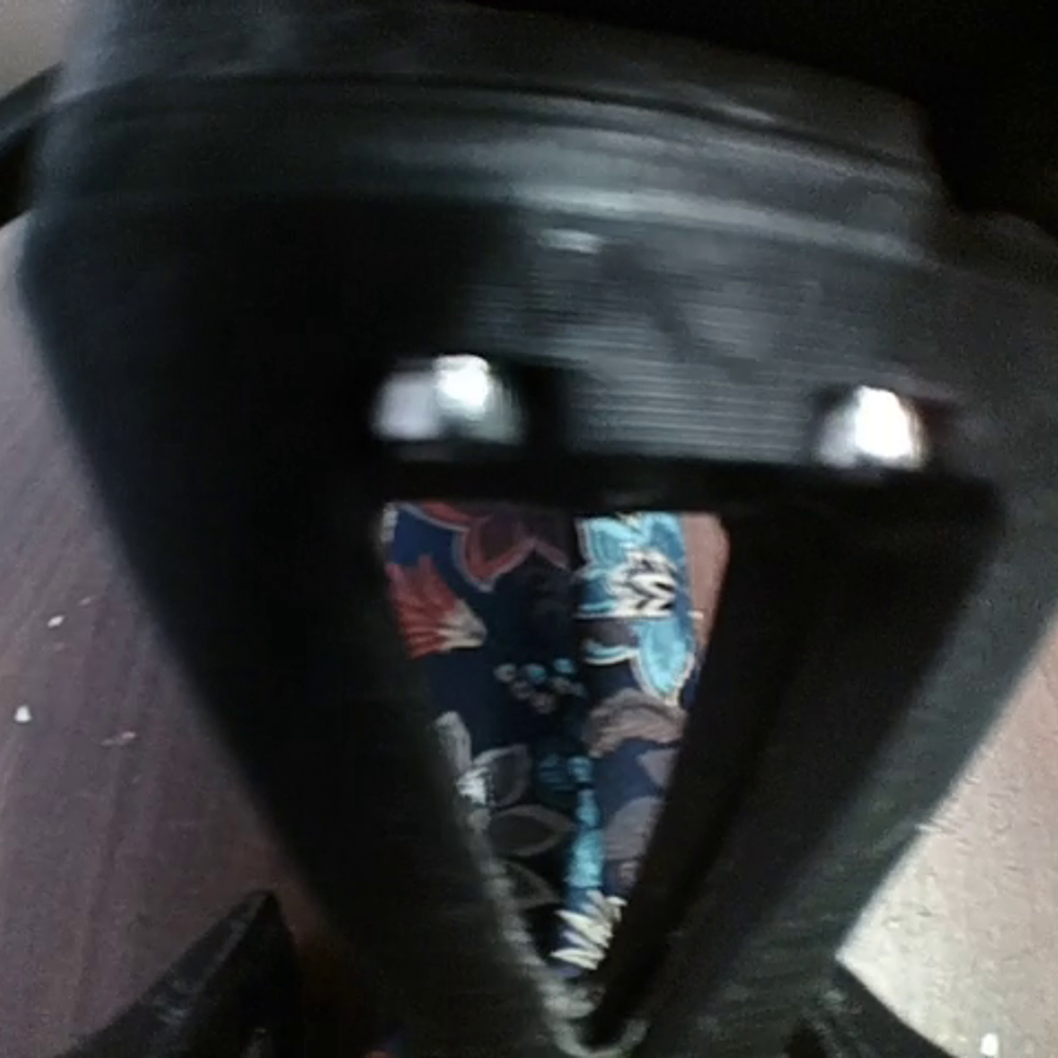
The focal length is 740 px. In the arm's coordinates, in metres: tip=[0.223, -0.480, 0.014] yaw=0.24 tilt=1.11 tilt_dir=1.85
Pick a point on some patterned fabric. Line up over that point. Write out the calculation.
Patterned fabric: at (552, 726)
Spot straight below the gripper: (509, 935)
Gap right in the image: about 0.007 m
Gap up in the image: about 0.028 m
Image right, in the arm's axes = (cos(yaw), sin(yaw)) = (cos(0.24), sin(0.24)) = (0.971, 0.238)
Image up, in the arm's axes = (-sin(yaw), cos(yaw)) = (-0.238, 0.971)
Move = gap right * image right + gap up * image up = 0.007 * (0.971, 0.238) + 0.028 * (-0.238, 0.971) = (0.000, 0.029) m
Target = tip + move = (0.223, -0.480) + (0.000, 0.029) = (0.223, -0.451) m
Length of the move = sqrt(0.000^2 + 0.029^2) = 0.029 m
Lined up before the move (within 0.02 m)? 0.029 >= 0.02, so no
